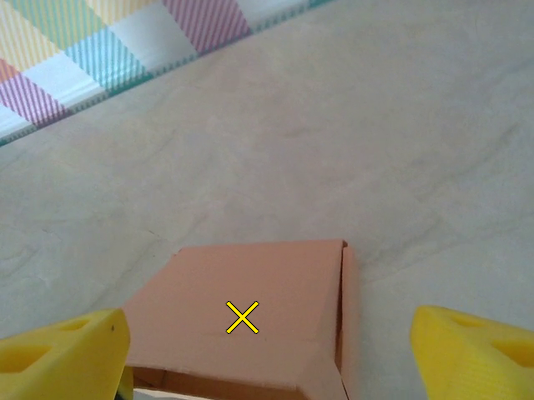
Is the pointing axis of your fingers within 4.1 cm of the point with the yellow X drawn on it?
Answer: no
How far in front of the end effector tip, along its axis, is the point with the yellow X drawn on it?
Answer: 7.3 cm
